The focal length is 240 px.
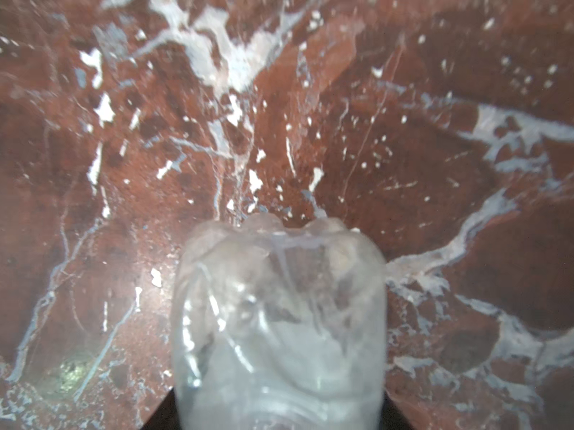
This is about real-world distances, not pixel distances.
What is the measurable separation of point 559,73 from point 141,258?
0.196 m

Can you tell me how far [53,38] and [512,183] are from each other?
0.221 meters

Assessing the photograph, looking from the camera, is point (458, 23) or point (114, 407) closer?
point (458, 23)

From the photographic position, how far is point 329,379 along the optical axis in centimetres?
7.0

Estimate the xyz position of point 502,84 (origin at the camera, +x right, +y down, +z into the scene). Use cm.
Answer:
(8.7, -5.0, 10.4)

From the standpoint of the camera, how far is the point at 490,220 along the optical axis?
0.353 ft

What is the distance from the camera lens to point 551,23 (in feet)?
0.335

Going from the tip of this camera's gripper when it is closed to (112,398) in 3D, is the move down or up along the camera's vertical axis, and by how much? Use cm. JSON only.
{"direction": "down", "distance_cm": 4.1}

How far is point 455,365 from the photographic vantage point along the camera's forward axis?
0.112m

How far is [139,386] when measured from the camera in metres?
0.122

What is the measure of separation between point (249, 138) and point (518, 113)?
0.367 ft

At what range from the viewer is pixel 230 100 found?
0.111m

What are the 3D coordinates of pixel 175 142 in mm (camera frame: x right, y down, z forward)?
(-54, -33, 114)

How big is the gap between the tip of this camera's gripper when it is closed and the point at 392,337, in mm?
57

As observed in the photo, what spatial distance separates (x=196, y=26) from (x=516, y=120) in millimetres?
143

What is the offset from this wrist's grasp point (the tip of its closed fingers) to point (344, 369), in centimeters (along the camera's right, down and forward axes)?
(2.4, -0.7, -2.0)

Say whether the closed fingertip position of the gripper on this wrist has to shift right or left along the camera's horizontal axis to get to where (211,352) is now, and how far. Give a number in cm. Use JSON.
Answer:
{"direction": "left", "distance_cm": 1.7}

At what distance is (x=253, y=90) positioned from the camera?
0.362ft

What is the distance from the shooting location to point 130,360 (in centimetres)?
12.2

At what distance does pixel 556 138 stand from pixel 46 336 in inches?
10.15

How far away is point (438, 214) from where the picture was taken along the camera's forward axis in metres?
0.109

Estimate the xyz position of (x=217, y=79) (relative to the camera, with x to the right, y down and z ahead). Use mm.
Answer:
(-33, -59, 111)

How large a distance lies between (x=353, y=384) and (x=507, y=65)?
0.422 ft
